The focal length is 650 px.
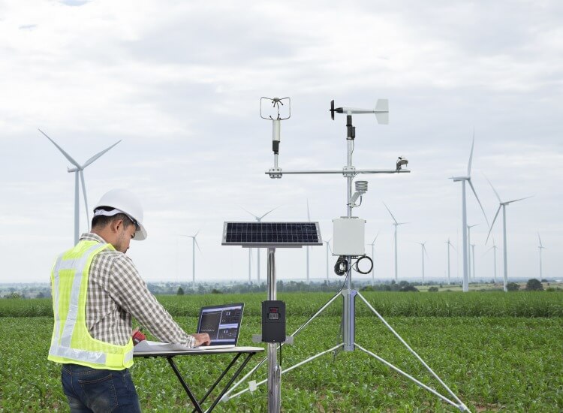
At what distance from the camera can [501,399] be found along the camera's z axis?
7.96 m

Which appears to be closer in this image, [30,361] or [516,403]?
[516,403]

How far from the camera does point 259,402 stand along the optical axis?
7.48 metres

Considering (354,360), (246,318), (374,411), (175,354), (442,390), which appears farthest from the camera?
(246,318)

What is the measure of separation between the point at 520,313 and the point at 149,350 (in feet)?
62.4

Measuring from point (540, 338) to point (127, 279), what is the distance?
488 inches

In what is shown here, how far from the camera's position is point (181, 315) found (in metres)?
22.9

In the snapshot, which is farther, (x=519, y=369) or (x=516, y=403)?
(x=519, y=369)

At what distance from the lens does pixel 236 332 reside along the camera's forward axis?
4.82 meters

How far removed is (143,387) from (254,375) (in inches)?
63.3

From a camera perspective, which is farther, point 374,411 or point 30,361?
point 30,361

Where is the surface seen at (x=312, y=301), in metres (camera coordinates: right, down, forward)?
(1.11, 3.37, 23.08)

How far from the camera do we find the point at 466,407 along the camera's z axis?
740 cm

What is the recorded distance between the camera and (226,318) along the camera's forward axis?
16.1ft

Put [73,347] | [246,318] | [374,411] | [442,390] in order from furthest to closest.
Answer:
[246,318]
[442,390]
[374,411]
[73,347]

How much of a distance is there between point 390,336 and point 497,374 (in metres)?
5.45

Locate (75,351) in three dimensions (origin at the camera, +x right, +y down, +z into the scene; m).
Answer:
(-1.09, 0.77, 3.44)

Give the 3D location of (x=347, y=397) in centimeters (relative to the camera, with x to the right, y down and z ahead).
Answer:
(76, 218, 742)

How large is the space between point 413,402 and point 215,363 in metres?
3.68

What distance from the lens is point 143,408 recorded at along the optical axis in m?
7.41

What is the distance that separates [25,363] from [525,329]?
11.7 m

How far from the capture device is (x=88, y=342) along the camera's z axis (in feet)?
11.3

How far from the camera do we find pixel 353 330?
859 cm
